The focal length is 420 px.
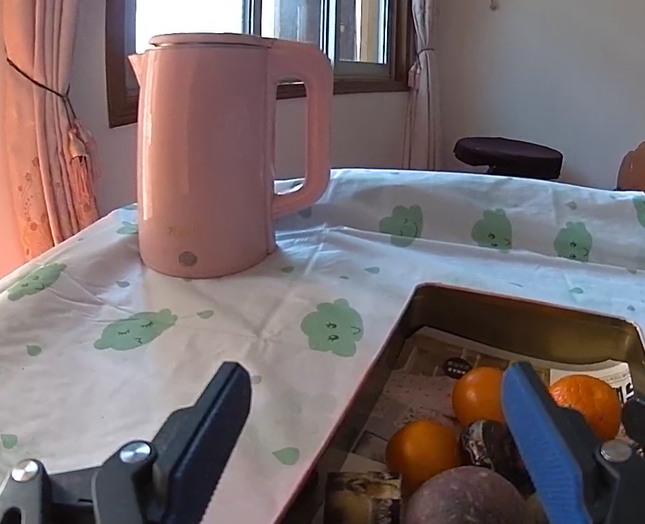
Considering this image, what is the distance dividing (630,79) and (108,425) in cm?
268.0

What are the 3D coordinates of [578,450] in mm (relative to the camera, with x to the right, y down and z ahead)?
(54, 41, 70)

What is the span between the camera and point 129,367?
253 millimetres

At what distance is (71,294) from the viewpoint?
309 mm

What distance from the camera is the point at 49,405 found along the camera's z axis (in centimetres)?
20.9

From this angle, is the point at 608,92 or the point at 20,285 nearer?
the point at 20,285

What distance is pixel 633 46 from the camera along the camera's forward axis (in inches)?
64.76

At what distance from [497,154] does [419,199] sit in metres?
1.690

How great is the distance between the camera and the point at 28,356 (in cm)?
23.9

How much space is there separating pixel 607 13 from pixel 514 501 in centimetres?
266.9

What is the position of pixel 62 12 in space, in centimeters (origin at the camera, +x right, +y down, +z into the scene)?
(-56.2, -50.6, 62.1)

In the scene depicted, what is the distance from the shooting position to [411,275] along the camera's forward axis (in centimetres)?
35.7

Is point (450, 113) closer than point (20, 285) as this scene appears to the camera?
No

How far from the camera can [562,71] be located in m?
1.957

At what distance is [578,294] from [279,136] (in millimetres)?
1325

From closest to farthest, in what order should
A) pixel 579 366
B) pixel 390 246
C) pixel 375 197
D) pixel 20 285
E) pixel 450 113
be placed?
1. pixel 579 366
2. pixel 20 285
3. pixel 390 246
4. pixel 375 197
5. pixel 450 113

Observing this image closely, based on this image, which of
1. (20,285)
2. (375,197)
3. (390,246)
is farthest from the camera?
(375,197)

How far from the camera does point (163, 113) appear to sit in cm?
31.8

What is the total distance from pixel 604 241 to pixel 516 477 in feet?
1.116

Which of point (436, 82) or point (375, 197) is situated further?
point (436, 82)

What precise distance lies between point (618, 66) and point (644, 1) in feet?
1.583

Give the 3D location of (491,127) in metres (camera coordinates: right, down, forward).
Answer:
(1.027, -0.837, 2.322)

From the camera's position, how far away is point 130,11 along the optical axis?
33.64 inches
